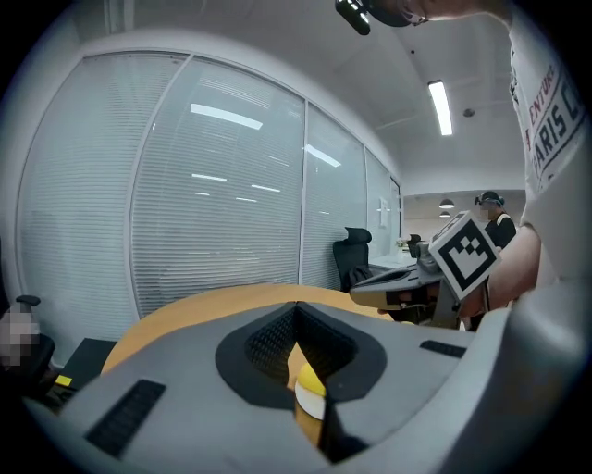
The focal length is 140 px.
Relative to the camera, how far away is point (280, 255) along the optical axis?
3.179 feet

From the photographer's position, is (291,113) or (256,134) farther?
(291,113)

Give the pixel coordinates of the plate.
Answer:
[310, 405]

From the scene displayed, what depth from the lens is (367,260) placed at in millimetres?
1369

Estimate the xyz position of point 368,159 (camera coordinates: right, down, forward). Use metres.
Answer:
(1.055, -1.105, 1.747)

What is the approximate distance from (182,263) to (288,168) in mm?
913

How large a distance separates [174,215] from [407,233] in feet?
15.163

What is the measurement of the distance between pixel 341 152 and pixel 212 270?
1610 millimetres

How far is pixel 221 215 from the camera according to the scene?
734mm

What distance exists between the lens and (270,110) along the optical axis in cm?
85.2

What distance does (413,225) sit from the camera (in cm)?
320.7

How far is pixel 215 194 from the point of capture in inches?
27.71

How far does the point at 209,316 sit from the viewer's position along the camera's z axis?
1.473ft

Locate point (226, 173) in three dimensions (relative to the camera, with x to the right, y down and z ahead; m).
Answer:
(-0.407, -0.364, 0.729)

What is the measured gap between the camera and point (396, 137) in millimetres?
2458

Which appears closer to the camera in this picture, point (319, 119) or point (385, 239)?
point (319, 119)

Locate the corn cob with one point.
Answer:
(308,379)

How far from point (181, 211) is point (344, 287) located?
1276 mm
